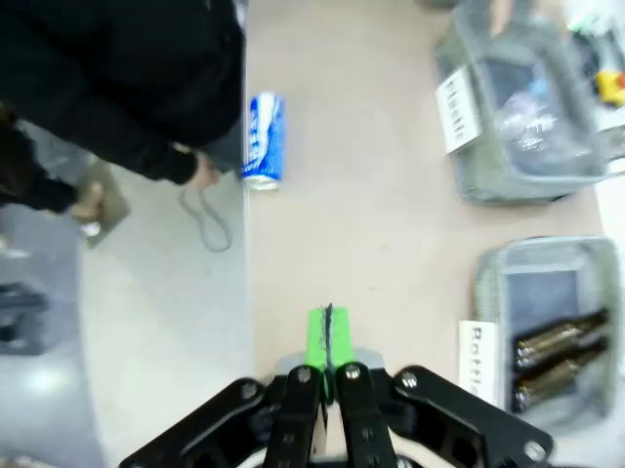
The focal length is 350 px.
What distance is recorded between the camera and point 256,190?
503mm

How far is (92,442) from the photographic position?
1.284 metres

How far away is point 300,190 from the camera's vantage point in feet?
1.633

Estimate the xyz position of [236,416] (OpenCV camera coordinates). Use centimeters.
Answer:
(-2.2, 5.1, 9.2)

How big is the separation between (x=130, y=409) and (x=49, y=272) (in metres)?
0.803

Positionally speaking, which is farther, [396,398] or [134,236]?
[134,236]

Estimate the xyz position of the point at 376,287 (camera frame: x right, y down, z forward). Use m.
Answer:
(0.085, 0.065, 0.473)

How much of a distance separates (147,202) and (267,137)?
1187mm

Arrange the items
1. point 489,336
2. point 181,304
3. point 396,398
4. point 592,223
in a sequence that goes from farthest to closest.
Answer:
point 181,304
point 592,223
point 489,336
point 396,398

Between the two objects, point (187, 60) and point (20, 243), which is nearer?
point (187, 60)

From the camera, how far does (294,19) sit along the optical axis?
21.11 inches

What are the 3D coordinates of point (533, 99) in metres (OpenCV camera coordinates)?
(0.258, -0.164, 0.337)

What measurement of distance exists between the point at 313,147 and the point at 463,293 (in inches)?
11.81

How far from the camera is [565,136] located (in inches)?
17.81

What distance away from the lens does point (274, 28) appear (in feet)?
1.760

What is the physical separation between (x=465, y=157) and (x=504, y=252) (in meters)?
0.149

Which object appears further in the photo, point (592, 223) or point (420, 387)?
point (592, 223)

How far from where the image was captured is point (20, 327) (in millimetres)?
1376

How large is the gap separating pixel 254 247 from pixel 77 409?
1.585 metres

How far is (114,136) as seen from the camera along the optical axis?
1.510ft

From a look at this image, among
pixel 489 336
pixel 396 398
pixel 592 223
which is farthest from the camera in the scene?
pixel 592 223

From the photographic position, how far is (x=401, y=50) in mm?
515

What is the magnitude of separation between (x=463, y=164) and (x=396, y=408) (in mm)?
449
